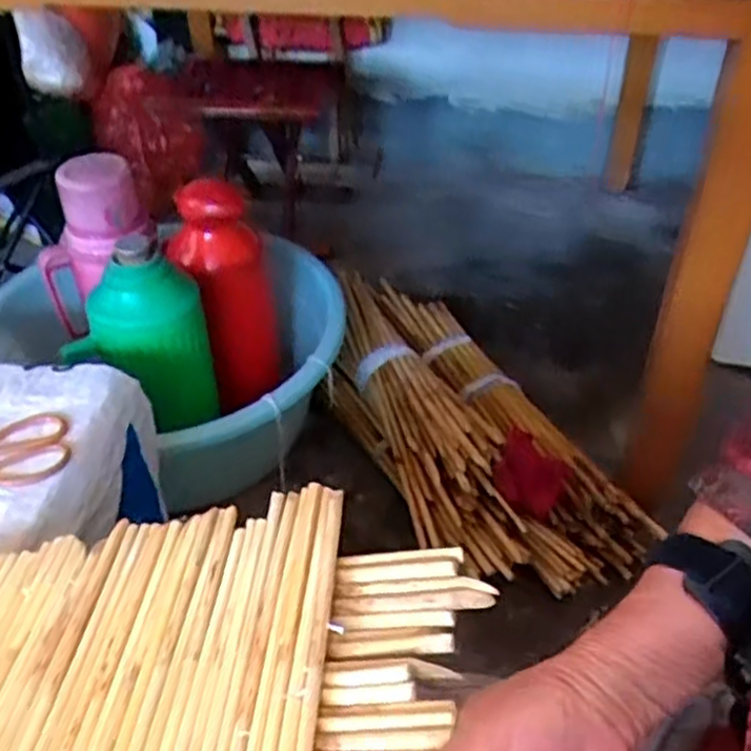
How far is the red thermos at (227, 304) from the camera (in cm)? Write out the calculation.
Edges: (191, 181), (267, 393)
Actual size across the line of sight ≈ 30.7 cm
Size in the image = √((267 - 191)² + (393 - 181)²) = 225 px
Focal length ≈ 760 px
Depth = focal length · actual size / size in the image = 760 · 30.7 / 225 = 103.7 cm
